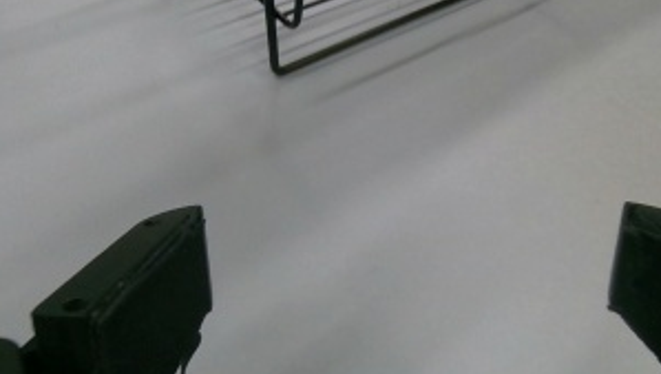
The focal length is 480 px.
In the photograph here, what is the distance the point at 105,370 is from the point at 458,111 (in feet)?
0.652

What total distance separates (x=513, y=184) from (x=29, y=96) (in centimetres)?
21.7

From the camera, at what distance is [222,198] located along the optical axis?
0.193m

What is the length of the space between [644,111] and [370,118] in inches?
5.62

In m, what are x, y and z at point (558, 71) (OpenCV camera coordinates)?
(0.123, -0.062, 0.252)

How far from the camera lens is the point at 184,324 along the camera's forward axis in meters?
0.083

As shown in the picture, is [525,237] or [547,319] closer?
[547,319]

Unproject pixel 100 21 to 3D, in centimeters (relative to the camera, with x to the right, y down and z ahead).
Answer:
(-11.8, -8.5, 25.6)

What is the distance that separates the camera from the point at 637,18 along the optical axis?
11.30 inches

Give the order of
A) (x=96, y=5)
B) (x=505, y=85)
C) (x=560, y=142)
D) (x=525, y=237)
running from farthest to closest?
(x=96, y=5)
(x=505, y=85)
(x=560, y=142)
(x=525, y=237)

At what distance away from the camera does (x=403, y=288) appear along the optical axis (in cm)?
17.2

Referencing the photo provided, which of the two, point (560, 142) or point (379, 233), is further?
point (560, 142)

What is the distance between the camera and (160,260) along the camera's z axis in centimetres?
7.6

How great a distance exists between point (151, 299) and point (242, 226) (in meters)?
0.112

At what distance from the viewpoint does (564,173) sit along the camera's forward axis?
20.9 cm

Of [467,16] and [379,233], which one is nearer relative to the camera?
[379,233]

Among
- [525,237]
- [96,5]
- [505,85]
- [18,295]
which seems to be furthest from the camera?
[96,5]

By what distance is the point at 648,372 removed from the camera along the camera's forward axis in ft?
0.512

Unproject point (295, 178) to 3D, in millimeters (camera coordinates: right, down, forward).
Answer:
(-14, -4, 201)

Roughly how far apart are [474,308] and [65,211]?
156 millimetres

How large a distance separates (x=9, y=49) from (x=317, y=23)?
15.0cm

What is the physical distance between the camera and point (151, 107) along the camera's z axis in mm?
221

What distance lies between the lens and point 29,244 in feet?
0.583
